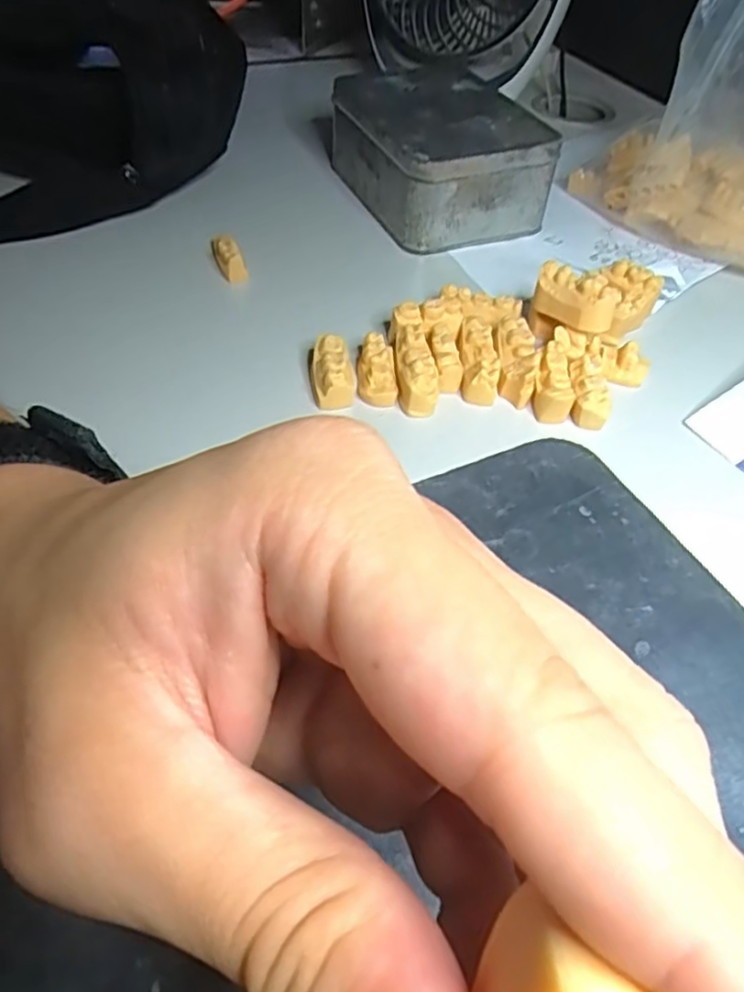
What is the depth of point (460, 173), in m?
0.365
